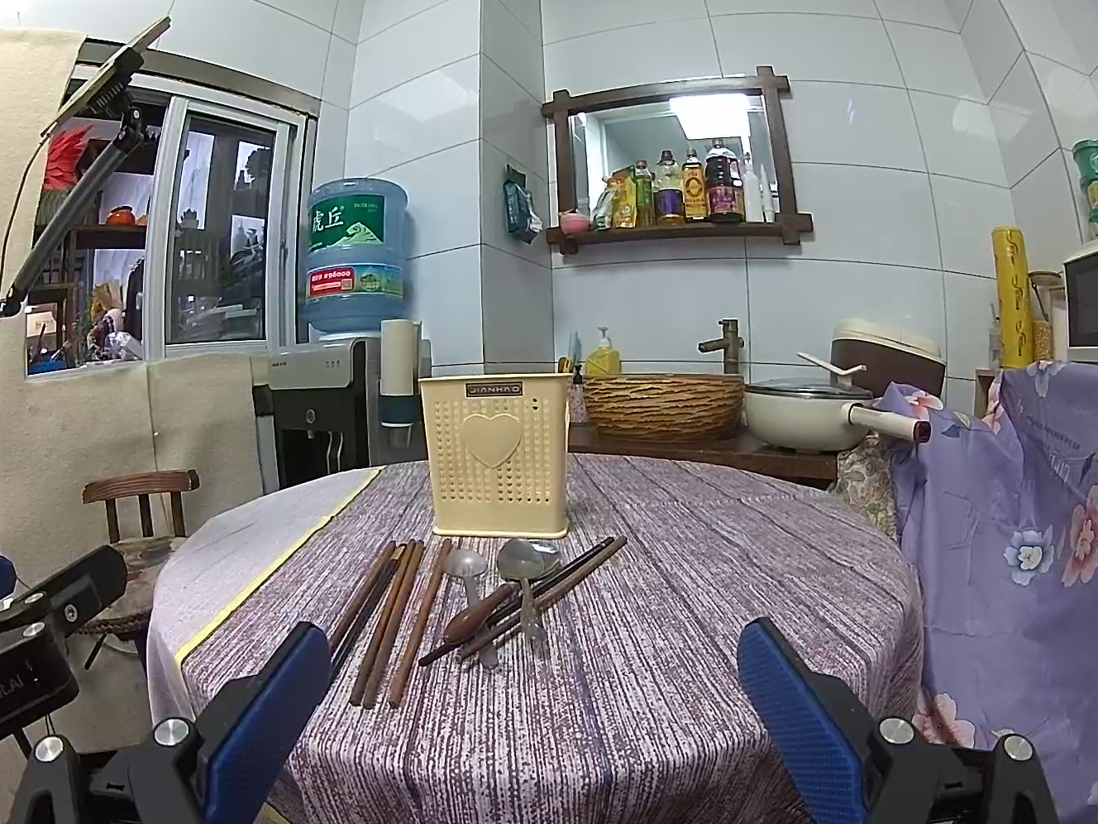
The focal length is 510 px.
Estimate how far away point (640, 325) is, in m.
1.41
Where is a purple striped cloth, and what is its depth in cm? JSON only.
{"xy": [538, 812], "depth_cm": 18.2}
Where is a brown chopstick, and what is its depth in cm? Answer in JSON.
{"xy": [437, 566], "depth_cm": 41.1}
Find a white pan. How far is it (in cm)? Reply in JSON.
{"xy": [804, 417], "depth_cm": 84.7}
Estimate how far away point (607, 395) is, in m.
1.07
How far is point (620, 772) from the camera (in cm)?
18.6
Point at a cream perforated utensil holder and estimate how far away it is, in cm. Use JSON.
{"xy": [497, 435], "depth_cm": 47.1}
